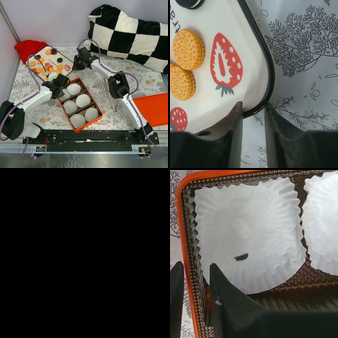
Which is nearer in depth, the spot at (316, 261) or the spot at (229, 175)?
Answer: the spot at (229, 175)
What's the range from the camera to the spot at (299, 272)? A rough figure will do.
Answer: 21 cm
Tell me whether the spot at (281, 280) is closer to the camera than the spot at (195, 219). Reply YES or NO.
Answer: NO
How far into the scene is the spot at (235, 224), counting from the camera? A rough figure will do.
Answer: 18 cm
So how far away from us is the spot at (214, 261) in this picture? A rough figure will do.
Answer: 19 cm
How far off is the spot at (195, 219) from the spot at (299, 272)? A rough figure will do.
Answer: 9 cm
